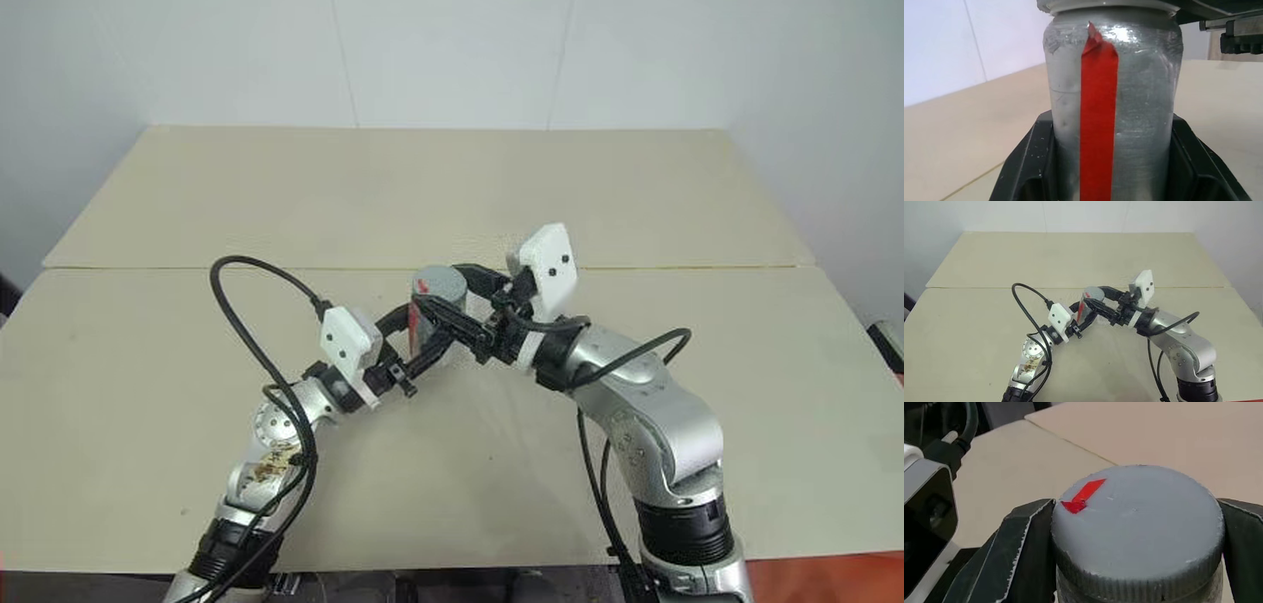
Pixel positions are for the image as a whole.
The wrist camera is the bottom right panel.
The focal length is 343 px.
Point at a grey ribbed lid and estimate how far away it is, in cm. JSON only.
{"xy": [1137, 523], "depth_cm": 8.8}
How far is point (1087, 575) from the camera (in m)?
0.078
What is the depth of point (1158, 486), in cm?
10.0
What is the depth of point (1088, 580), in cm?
7.8
